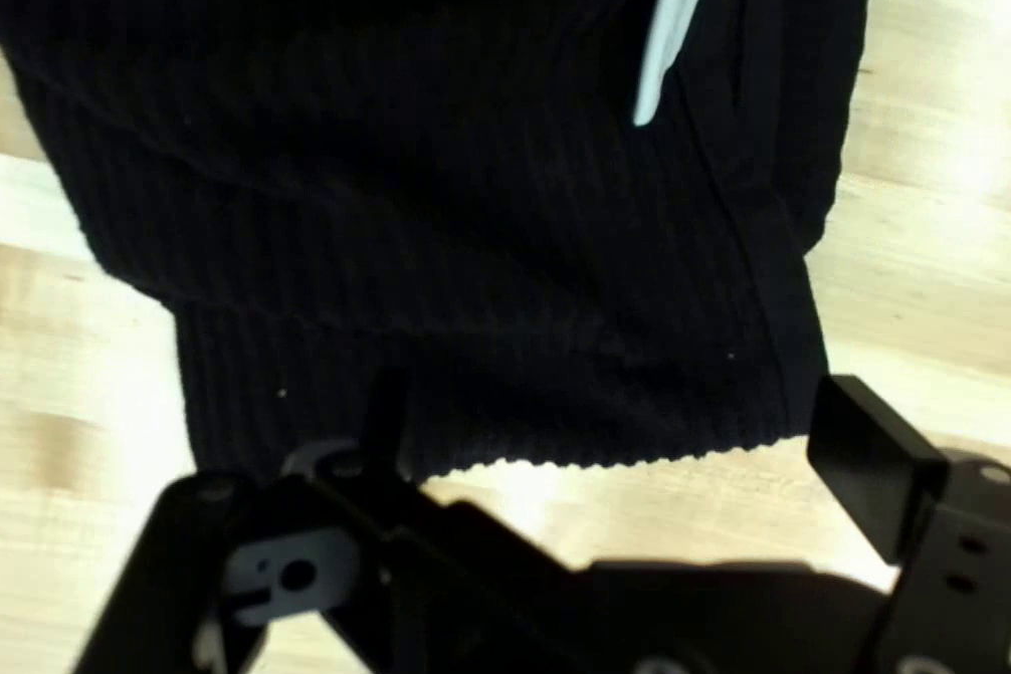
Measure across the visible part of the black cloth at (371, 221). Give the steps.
Physical size ≈ 20.9 cm
Edges: (80, 221), (823, 221)
Apparent size = 823 − 80 = 743 px
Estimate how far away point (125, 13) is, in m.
0.161
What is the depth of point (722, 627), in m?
0.087
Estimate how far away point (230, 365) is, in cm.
19.2
